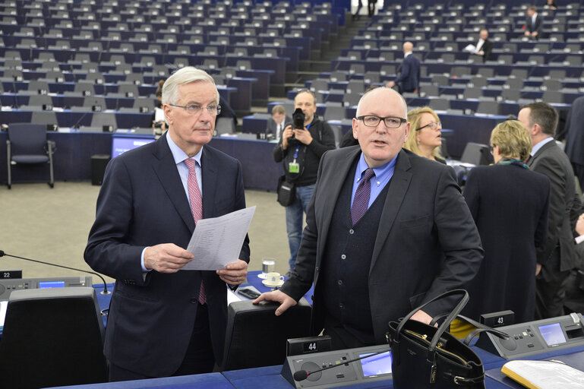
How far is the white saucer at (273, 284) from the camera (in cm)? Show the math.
Endpoints: (262, 283), (283, 283)
Physical span ≈ 11.5 cm
Apparent span = 283 - 262 = 21 px
Focal length ≈ 590 px
Distance = focal length * physical span / apparent span = 590 * 11.5 / 21 = 323.1 cm
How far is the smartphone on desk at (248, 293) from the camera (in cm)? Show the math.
Endpoints: (238, 288), (257, 297)
Physical span ≈ 10.6 cm
Apparent span = sqrt((257 - 238)^2 + (297 - 288)^2) = 21 px
Distance = focal length * physical span / apparent span = 590 * 10.6 / 21 = 297.8 cm
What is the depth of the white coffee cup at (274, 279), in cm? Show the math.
Endpoints: (262, 281), (284, 281)
Physical span ≈ 11.6 cm
Apparent span = 284 - 262 = 22 px
Distance = focal length * physical span / apparent span = 590 * 11.6 / 22 = 311.1 cm
